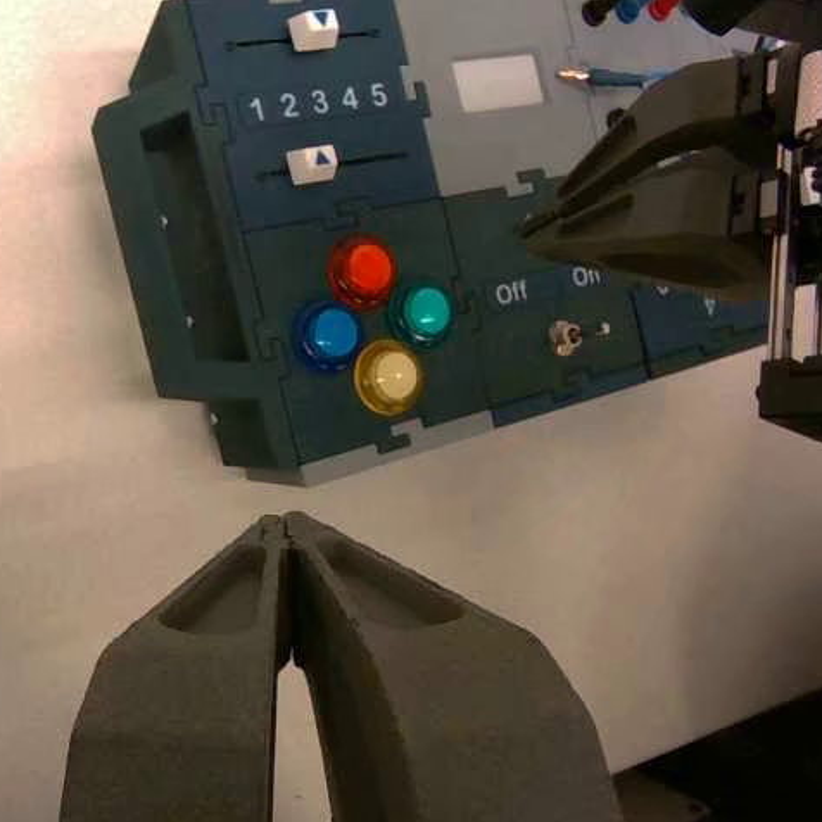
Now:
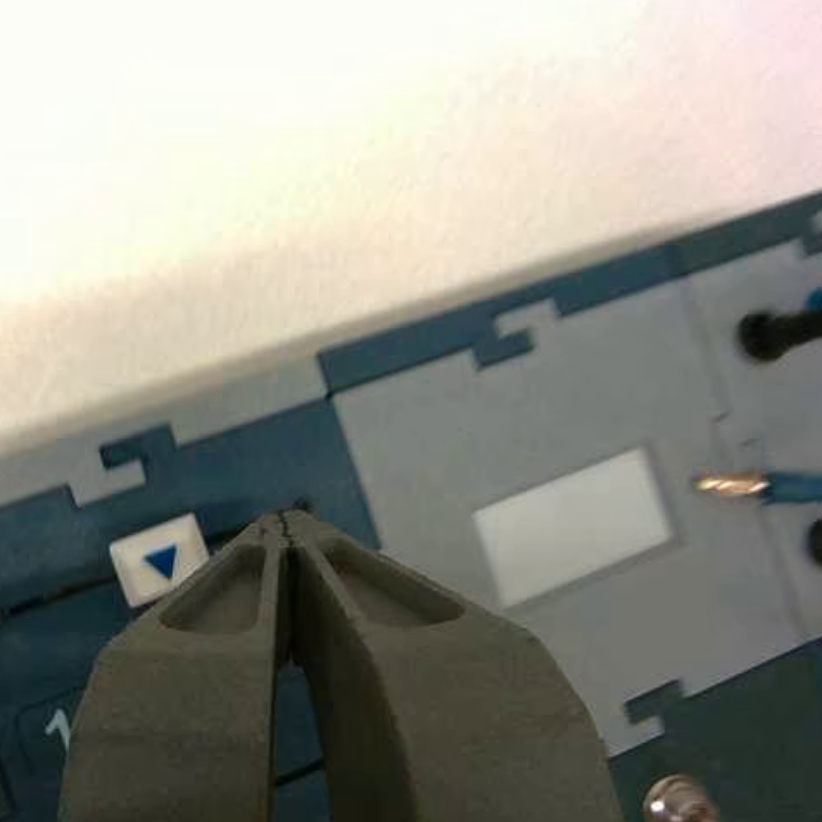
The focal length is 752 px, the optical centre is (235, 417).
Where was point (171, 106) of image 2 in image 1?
out of view
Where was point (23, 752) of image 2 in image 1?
[238, 113]
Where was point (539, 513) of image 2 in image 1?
[482, 70]
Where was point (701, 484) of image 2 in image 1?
[560, 73]
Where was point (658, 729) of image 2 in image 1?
[531, 189]
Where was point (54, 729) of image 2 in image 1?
[253, 107]
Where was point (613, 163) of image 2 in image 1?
out of view
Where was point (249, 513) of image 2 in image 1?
[349, 29]
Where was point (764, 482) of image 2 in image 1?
[587, 74]
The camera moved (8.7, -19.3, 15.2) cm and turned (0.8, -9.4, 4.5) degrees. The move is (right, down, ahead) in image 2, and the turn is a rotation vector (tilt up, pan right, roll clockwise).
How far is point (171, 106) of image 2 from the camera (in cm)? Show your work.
Same point in image 1: out of view, so can't triangulate
Depth by eye ≈ 26.1 cm
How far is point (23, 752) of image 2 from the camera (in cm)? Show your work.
Same point in image 1: (238, 113)
Lens distortion: small
Corrected for the turn = (238, 113) rotated by (-0.8, 9.4, -4.5) degrees = (338, 118)
Parallax in y = 118 - 752 = -634 px
Pixels from centre = 118 - 417 = -299 px
Depth = (focal length × move down - pixels from centre × move ahead) / parallax = (752 × (-19.3) - (-299) × 15.2) / (-634) = (-14513.6 - (-4544.8)) / (-634) = -9968.8 / (-634) = 15.7 cm
